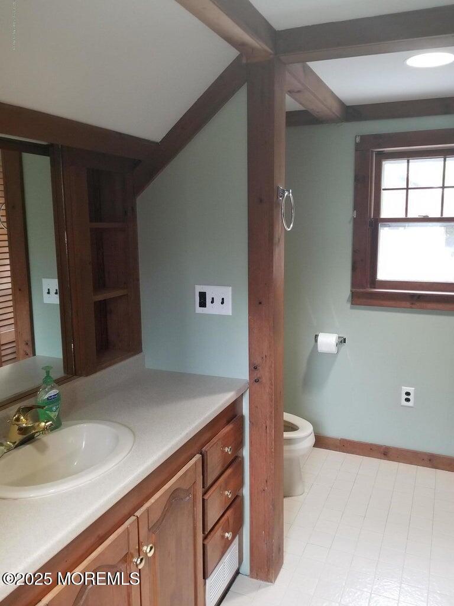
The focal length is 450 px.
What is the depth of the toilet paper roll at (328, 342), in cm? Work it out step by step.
Endpoints: (316, 343), (338, 343)
Real size ≈ 13.3 cm
Apparent size = 338 − 316 = 22 px
Depth = focal length × real size ÷ apparent size = 450 × 13.3 ÷ 22 = 272.0 cm
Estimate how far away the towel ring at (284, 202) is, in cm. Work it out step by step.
Endpoints: (281, 186), (289, 231)
Real size ≈ 16.6 cm
Apparent size = √((289 − 281)² + (231 − 186)²) = 46 px
Depth = focal length × real size ÷ apparent size = 450 × 16.6 ÷ 46 = 162.4 cm
